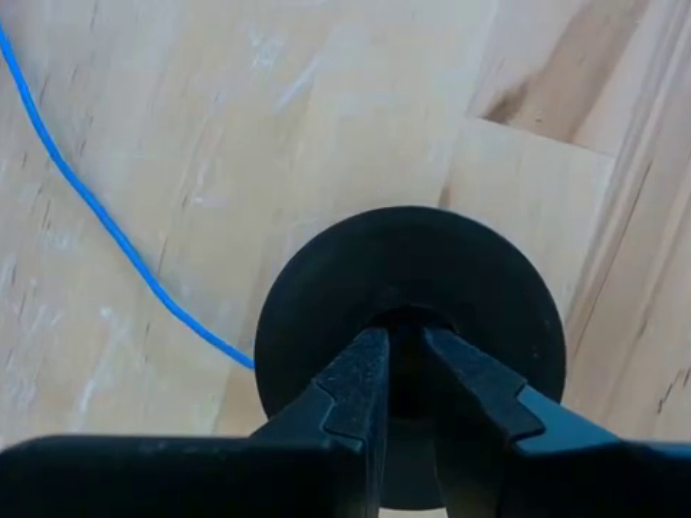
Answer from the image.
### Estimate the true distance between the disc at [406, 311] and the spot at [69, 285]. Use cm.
10.2

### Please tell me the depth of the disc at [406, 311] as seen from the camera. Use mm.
114

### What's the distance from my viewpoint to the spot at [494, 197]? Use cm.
13.2

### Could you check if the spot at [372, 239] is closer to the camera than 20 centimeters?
yes

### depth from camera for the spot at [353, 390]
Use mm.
69

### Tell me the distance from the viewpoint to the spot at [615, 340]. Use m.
0.133

